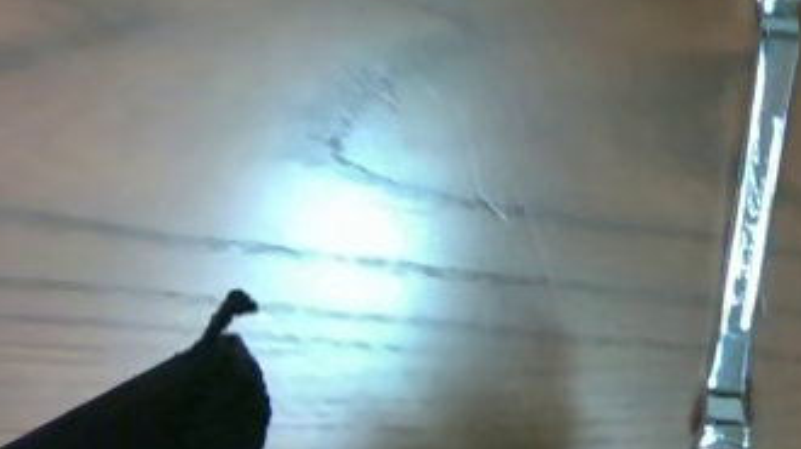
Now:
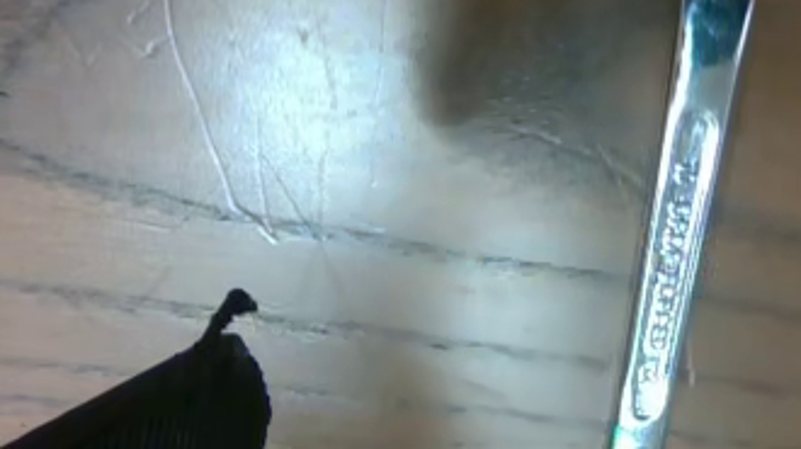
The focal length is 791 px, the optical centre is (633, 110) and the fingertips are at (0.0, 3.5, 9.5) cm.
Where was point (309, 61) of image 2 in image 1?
[534, 103]
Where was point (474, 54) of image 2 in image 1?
[632, 95]
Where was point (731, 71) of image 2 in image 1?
[787, 96]
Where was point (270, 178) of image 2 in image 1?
[507, 178]
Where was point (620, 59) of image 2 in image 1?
[721, 93]
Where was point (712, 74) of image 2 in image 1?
[776, 98]
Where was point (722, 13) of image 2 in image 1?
[779, 64]
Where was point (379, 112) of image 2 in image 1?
[572, 134]
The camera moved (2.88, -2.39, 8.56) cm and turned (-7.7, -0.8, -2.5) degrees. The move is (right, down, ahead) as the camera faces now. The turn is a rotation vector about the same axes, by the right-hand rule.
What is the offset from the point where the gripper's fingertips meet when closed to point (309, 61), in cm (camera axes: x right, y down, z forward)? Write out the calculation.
Same point in image 1: (534, 103)
Lens distortion: small
With the camera's turn undone = (534, 103) rotated by (7.7, 0.8, 2.5) degrees = (547, -8)
Parallax in x = 547 - 309 = 238 px
Pixels from centre = 547 - 633 = -86 px
Depth = (focal length * move right - pixels from centre * move ahead) / parallax = (791 * 2.88 - (-86) * 8.56) / 238 = (2278.08 - (-736.16)) / 238 = 3014.24 / 238 = 12.7 cm
Right of the camera = (x - centre x) * depth / focal length = (309 - 633) * 12.7 / 791 = -5.2 cm
Down from the camera = (y - centre y) * depth / focal length = (61 - 110) * 12.7 / 791 = -0.8 cm
Offset = (right, down, depth) - fingertips = (-5.2, -0.8, 12.7) - (0.0, 3.5, 9.5) = (-5.2, -4.3, 3.2) cm
Would the fingertips close on that exact spot? no
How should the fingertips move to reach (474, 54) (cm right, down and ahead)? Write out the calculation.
Same point in image 1: (632, 95)
Lens distortion: small
With the camera's turn undone = (632, 95) rotated by (7.7, 0.8, 2.5) degrees = (646, -12)
Parallax in x = 646 - 474 = 172 px
Pixels from centre = 646 - 633 = 13 px
Depth = (focal length * move right - pixels from centre * move ahead) / parallax = (791 * 2.88 - 13 * 8.56) / 172 = (2278.08 - 111.28) / 172 = 2166.8 / 172 = 12.6 cm
Right of the camera = (x - centre x) * depth / focal length = (474 - 633) * 12.6 / 791 = -2.5 cm
Down from the camera = (y - centre y) * depth / focal length = (54 - 110) * 12.6 / 791 = -0.9 cm
Offset = (right, down, depth) - fingertips = (-2.5, -0.9, 12.6) - (0.0, 3.5, 9.5) = (-2.5, -4.4, 3.1) cm
Would the fingertips close on that exact spot? no
